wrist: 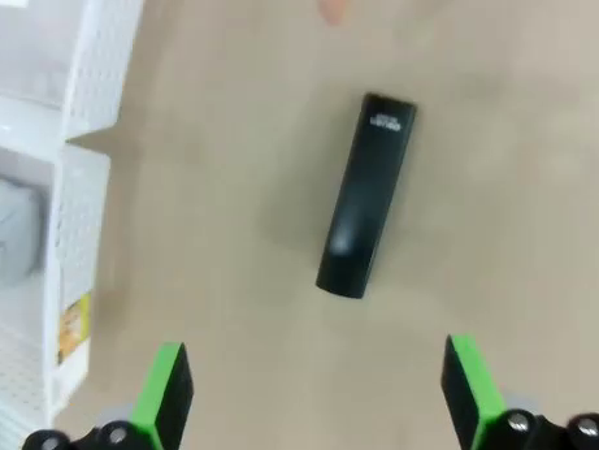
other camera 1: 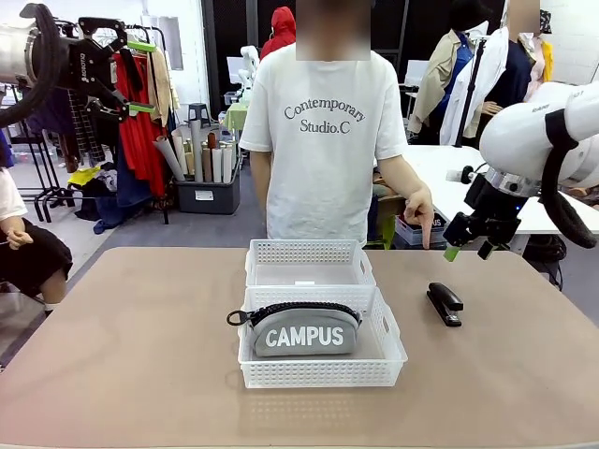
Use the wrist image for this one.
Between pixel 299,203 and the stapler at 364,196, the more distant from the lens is pixel 299,203.
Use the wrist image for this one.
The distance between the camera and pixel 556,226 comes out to 27.1 cm.
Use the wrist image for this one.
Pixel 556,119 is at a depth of 25.6 cm.
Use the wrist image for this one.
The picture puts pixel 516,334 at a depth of 29.2 cm.
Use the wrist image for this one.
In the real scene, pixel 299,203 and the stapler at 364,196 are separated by 6.2 cm, point to point.
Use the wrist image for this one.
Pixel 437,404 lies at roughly 31.3 cm from the camera.
